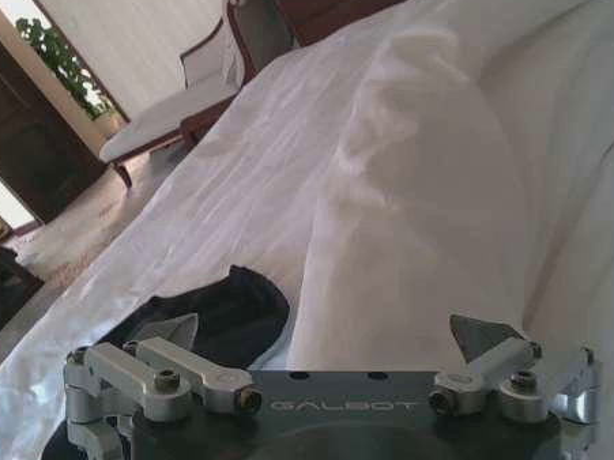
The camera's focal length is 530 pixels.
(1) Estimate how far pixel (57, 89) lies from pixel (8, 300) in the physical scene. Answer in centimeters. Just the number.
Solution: 262
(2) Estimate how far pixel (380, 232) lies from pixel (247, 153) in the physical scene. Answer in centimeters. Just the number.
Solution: 102
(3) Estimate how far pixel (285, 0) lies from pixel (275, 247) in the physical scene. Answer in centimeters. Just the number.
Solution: 280
